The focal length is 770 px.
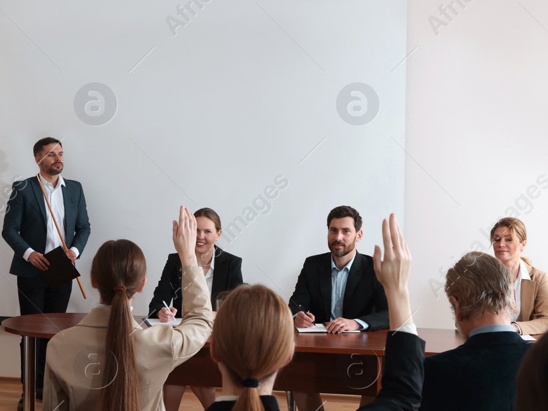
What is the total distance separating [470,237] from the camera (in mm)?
5199

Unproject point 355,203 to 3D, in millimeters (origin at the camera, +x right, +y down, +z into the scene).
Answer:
(550, -9, 5267)

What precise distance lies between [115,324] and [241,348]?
860mm

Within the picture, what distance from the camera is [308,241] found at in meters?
5.31

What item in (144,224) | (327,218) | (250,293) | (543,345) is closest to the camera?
(543,345)

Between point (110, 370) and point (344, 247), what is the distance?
2154mm

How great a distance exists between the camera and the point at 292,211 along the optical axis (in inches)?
210

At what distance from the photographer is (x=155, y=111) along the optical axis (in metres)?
5.49

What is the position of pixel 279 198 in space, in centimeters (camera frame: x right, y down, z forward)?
(3, -5, 534)

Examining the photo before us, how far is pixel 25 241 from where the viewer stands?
5.36 m

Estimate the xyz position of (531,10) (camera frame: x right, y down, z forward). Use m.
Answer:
(1.66, -1.26, 5.14)

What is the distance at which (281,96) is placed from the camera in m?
5.34

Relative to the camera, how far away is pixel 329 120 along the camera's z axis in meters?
5.27

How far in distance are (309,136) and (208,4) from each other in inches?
46.2

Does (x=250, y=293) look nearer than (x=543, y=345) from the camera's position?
No

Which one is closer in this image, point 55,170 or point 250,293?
point 250,293

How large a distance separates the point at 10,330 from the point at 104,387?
167 centimetres

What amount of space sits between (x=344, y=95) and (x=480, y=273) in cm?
322

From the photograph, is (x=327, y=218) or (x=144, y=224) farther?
(x=144, y=224)

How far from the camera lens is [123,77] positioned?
5.52m

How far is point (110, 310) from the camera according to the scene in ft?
7.47

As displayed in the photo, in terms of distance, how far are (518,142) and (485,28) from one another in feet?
2.56

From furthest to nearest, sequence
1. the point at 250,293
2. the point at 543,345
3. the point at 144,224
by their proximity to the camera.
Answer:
1. the point at 144,224
2. the point at 250,293
3. the point at 543,345
